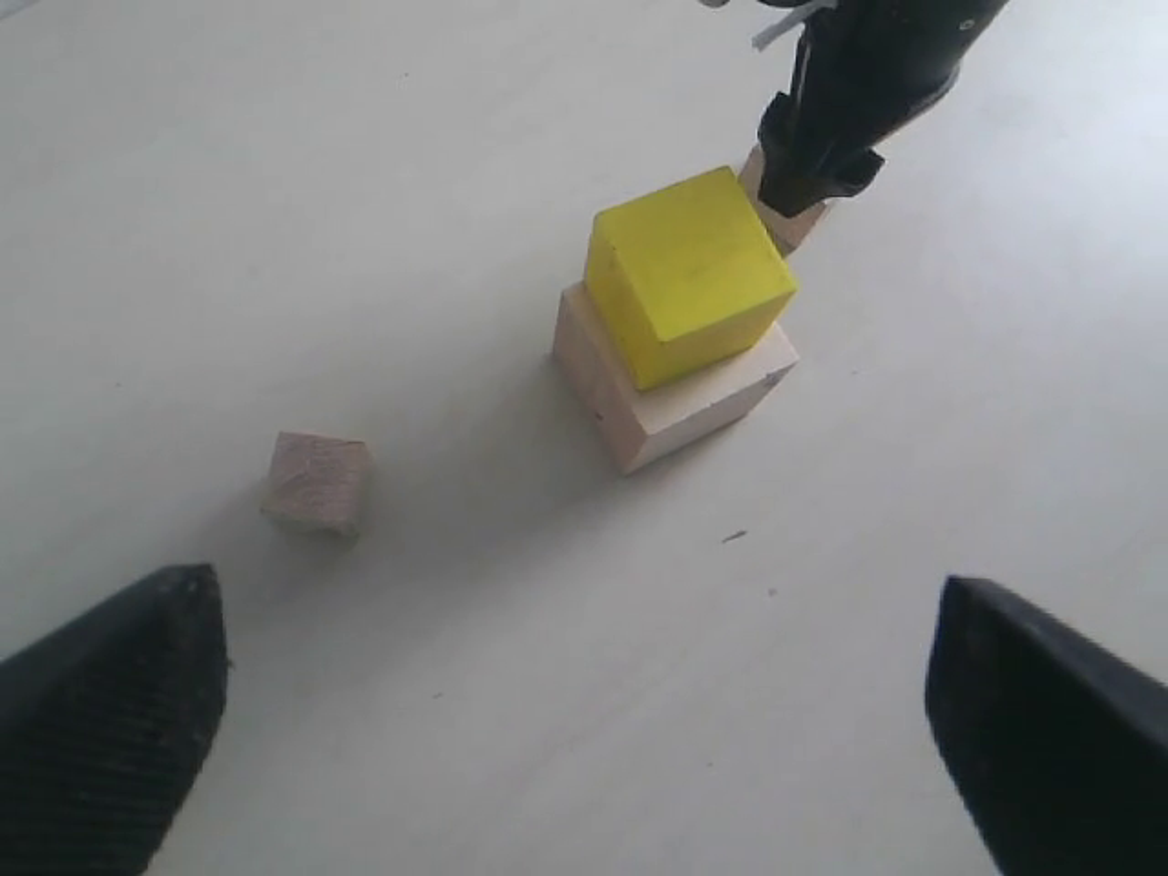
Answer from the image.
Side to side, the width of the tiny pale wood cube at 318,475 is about 42 mm.
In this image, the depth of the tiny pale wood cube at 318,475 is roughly 406 mm.
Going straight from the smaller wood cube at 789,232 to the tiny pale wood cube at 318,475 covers 283 mm.
